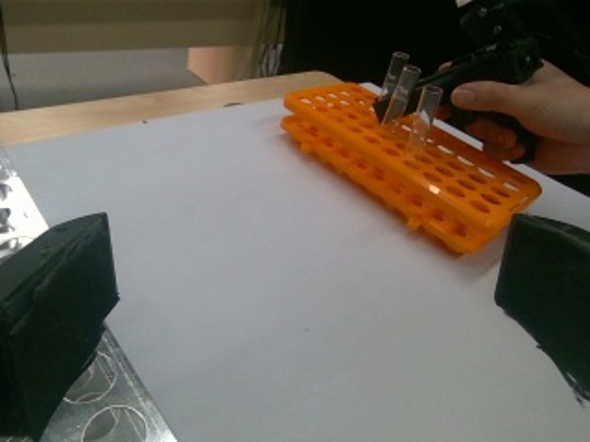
Input: Which one is more distant from the lens: pixel [251, 146] or pixel [43, 17]?
Output: Pixel [43, 17].
Input: Where along the depth axis is pixel [395, 323], counting from the camera (mm)?
Output: Approximately 284 millimetres.
Input: Pixel [225, 76] — depth (mm)?
Output: Approximately 2017 millimetres.
Input: Out of pixel [21, 310] and pixel [111, 85], which is closer in?
Output: Pixel [21, 310].
Input: What's the distance from my viewpoint to pixel [52, 400] (mm)?
Output: Approximately 65 millimetres.
